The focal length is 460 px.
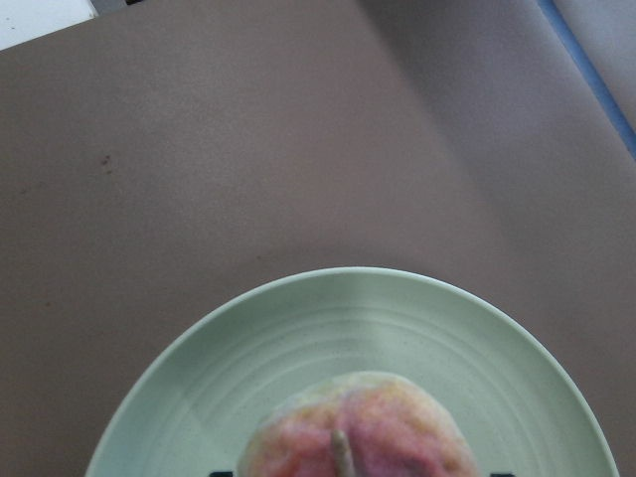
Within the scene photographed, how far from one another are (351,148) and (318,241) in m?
0.055

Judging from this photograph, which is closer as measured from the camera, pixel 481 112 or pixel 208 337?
pixel 208 337

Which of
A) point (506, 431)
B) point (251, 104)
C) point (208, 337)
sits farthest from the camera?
point (251, 104)

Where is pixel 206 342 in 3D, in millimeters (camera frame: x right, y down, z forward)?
(-48, 45, 197)

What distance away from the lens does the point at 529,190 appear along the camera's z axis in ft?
0.841

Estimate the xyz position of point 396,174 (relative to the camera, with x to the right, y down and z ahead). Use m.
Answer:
(0.042, -0.034, 0.250)

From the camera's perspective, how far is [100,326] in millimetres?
216

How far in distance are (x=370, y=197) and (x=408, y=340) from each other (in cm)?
7.7

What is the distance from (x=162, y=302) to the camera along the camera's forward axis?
0.222 m

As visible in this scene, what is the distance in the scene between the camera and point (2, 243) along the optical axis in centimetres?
22.0

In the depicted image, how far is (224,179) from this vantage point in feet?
0.783

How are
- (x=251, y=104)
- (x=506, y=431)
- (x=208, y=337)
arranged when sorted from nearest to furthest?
(x=208, y=337) < (x=506, y=431) < (x=251, y=104)

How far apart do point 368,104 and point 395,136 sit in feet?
0.077

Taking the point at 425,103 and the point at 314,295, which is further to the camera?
the point at 425,103

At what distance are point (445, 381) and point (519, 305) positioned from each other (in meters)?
0.059

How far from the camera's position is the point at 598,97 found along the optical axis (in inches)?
10.82

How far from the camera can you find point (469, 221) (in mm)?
248

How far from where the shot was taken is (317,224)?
23.9 centimetres

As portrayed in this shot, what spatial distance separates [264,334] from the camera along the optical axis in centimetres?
21.0

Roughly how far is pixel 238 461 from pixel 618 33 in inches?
12.96

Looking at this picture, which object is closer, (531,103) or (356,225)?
(356,225)

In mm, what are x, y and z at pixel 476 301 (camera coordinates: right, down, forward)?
(72, 30, 210)

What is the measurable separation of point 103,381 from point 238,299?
77 mm
